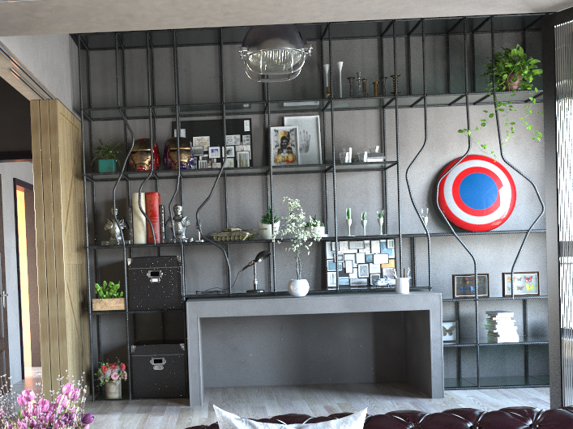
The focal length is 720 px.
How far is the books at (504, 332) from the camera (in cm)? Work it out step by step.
Edges: (487, 333), (516, 330)
Actual size ~ 26.4 cm
Size in pixels = sqrt((516 - 487)**2 + (333 - 330)**2) = 29 px
Distance = focal length * actual size / size in pixels = 720 * 26.4 / 29 = 655.4 cm
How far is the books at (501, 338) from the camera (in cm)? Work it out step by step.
Edges: (487, 338), (519, 338)
Actual size ~ 28.5 cm
Size in pixels = 519 - 487 = 32 px
Distance = focal length * actual size / size in pixels = 720 * 28.5 / 32 = 641.2 cm
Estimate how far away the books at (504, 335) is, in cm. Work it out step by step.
Edges: (487, 336), (517, 333)
Actual size ~ 27.9 cm
Size in pixels = sqrt((517 - 487)**2 + (336 - 333)**2) = 30 px
Distance = focal length * actual size / size in pixels = 720 * 27.9 / 30 = 669.6 cm
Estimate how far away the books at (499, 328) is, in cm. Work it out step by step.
Edges: (485, 328), (517, 327)
Actual size ~ 28.8 cm
Size in pixels = sqrt((517 - 485)**2 + (328 - 327)**2) = 32 px
Distance = focal length * actual size / size in pixels = 720 * 28.8 / 32 = 648.0 cm
